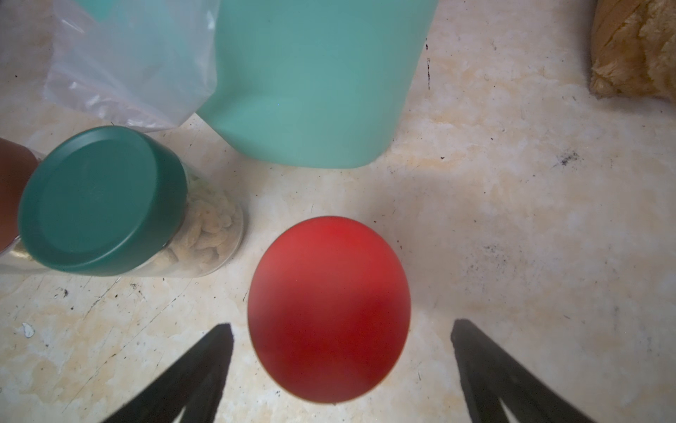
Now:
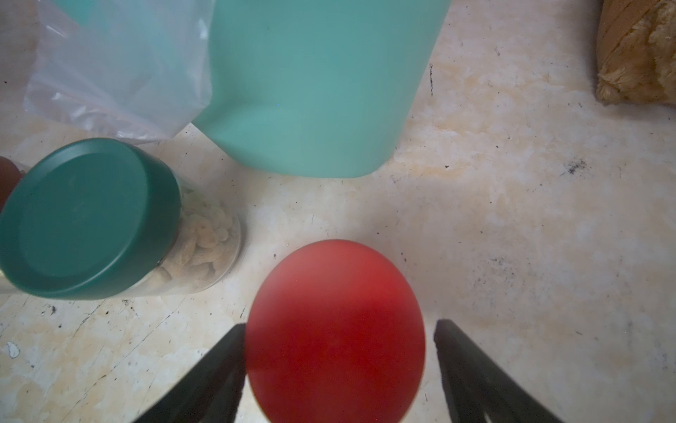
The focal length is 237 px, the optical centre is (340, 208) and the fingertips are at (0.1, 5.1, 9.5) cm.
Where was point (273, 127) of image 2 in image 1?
[273, 117]
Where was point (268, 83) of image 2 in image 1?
[269, 74]
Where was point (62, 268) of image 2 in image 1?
[77, 244]
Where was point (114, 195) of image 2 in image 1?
[126, 178]
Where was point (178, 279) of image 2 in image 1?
[184, 261]
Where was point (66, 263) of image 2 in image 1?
[82, 241]
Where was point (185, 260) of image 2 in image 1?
[191, 242]
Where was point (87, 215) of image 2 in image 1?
[100, 197]
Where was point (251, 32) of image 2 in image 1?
[253, 27]
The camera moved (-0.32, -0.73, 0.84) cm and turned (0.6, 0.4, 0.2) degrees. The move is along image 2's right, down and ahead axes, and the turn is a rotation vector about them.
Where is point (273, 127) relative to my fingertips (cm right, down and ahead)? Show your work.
Same point in image 1: (273, 117)
Lens distortion: small
Without the rotation = (273, 117) rotated by (-0.6, -0.4, -0.2) degrees = (271, 120)
Disparity in y = 120 − 127 = -7 px, too small to triangulate
Depth ≈ 14.8 cm
Right of the camera ≈ -4.2 cm
Down from the camera ≈ -4.7 cm
Offset = (right, down, depth) − fingertips = (-4.2, -4.7, 14.8) − (0.1, 5.1, 9.5) = (-4.3, -9.8, 5.3) cm
Is that point where the fingertips would close? no
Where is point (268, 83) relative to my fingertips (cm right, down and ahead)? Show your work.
Same point in image 1: (269, 74)
Lens distortion: small
Without the rotation = (269, 74) rotated by (-0.6, -0.4, -0.2) degrees = (267, 77)
Disparity in y = 77 − 83 = -6 px, too small to triangulate
Depth ≈ 11.0 cm
Right of the camera ≈ -3.4 cm
Down from the camera ≈ -5.4 cm
Offset = (right, down, depth) − fingertips = (-3.4, -5.4, 11.0) − (0.1, 5.1, 9.5) = (-3.5, -10.5, 1.5) cm
Is that point where the fingertips would close? no
